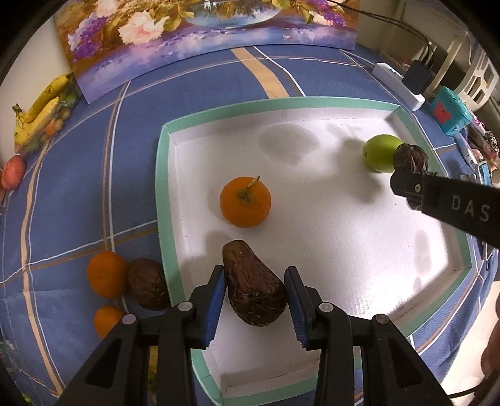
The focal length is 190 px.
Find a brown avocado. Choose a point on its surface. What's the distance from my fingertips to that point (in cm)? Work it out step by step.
Where the fingertips would meet: at (252, 269), depth: about 13.1 cm
Brown avocado: at (255, 288), depth: about 9.4 cm
Forward = object depth - fingertip depth = 9.4 - 13.1 = -3.7 cm
Right of the fingertips: about 0.1 cm
Down from the fingertips: about 0.1 cm
Total distance = sqrt(forward^2 + right^2 + down^2) = sqrt((-3.7)^2 + 0.1^2 + 0.1^2) = 3.7 cm
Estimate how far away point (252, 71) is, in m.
0.202
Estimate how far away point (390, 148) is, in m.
0.131
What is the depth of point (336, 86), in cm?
20.1
